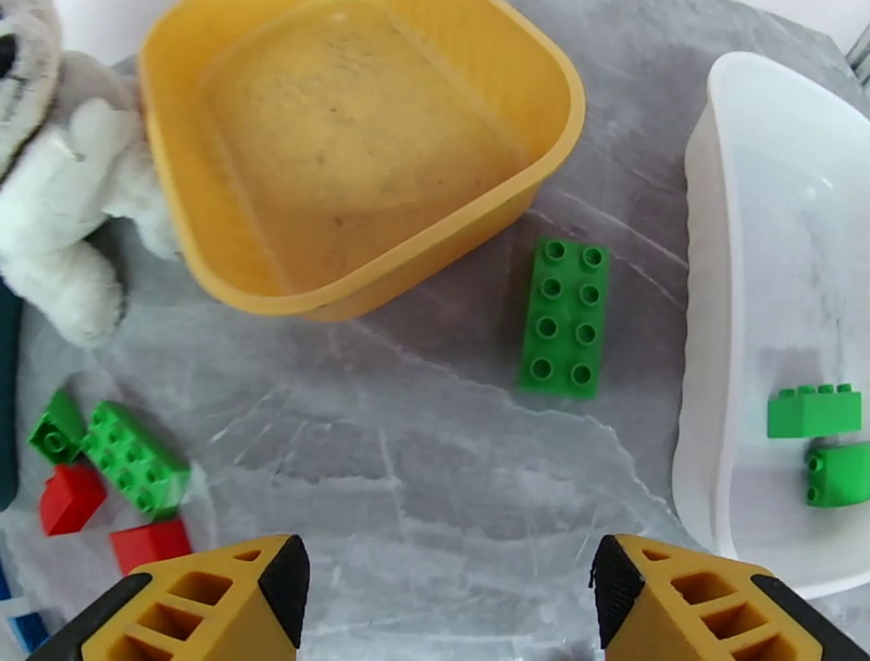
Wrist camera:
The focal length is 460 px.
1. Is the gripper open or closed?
Open
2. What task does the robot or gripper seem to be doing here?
Sorting toy bricks into bins
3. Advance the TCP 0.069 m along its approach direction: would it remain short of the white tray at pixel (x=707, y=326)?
yes
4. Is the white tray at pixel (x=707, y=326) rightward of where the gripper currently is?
yes
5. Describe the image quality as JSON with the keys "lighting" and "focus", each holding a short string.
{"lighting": "fairly even and bright", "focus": "slightly soft"}
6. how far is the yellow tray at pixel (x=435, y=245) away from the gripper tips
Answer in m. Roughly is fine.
0.09 m
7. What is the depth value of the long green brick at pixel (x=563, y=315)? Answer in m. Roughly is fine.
0.18 m
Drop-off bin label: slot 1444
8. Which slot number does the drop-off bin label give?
The drop-off bin label gives slot 1444.
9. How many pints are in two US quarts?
Four pints
